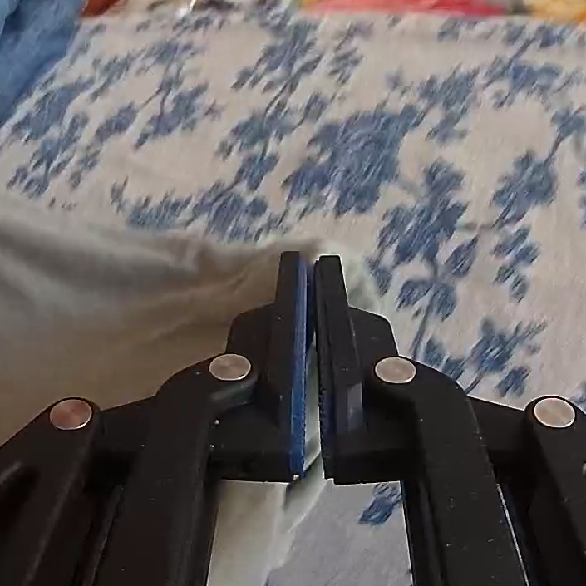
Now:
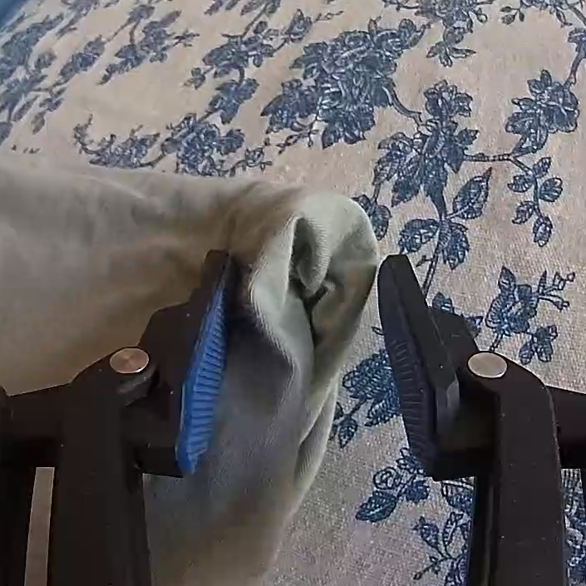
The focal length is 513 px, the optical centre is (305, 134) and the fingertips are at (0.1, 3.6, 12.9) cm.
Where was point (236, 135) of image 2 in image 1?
[260, 202]
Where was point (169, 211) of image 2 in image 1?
[196, 270]
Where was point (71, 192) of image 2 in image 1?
[106, 252]
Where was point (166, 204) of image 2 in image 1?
[193, 265]
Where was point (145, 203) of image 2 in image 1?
[175, 263]
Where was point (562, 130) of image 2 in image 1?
[541, 203]
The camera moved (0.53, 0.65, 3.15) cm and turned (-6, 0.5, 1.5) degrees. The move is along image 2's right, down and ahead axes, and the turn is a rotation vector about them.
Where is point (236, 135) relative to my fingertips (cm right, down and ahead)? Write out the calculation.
In image 1: (260, 202)
Lens distortion: small
Without the rotation = (260, 202) rotated by (6, -0.5, -1.5) degrees = (257, 149)
Shift in x = 257 - 236 = 21 px
Pixels from centre = 257 - 305 = -48 px
Depth = (focal length * move right - pixels from centre * move ahead) / shift = (513 * 0.53 - (-48) * 3.15) / 21 = (271.89 - (-151.2)) / 21 = 423.09 / 21 = 20.1 cm
Right of the camera = (x - centre x) * depth / focal length = (236 - 305) * 20.1 / 513 = -2.7 cm
Down from the camera = (y - centre y) * depth / focal length = (135 - 134) * 20.1 / 513 = 0.0 cm
Offset = (right, down, depth) - fingertips = (-2.7, 0.0, 20.1) - (0.1, 3.6, 12.9) = (-2.8, -3.6, 7.2) cm
Between the fingers? no
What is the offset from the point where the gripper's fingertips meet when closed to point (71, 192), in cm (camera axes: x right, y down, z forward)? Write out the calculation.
In image 1: (106, 252)
Lens distortion: too large to triangulate
Estimated depth ≈ 16.7 cm
Right of the camera ≈ -8.3 cm
Down from the camera ≈ 2.1 cm
Offset = (right, down, depth) - fingertips = (-8.3, 2.1, 16.7) - (0.1, 3.6, 12.9) = (-8.4, -1.5, 3.8) cm
Between the fingers? no
